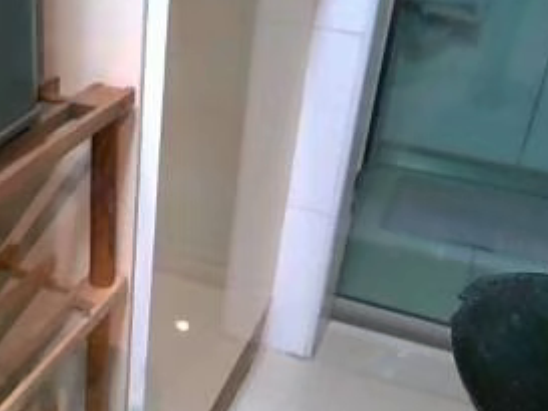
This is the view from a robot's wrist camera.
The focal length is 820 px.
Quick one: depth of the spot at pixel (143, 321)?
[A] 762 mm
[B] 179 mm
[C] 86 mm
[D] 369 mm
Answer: A
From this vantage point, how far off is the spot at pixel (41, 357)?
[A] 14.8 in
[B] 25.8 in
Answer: B
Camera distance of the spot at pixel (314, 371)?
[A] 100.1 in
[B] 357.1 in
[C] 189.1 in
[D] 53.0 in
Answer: D
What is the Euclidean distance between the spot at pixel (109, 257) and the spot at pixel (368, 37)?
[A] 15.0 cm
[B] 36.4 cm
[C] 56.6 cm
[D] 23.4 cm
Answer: C
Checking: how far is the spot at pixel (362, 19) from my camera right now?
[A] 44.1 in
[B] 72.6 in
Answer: A
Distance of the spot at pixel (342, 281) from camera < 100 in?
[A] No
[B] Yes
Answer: B
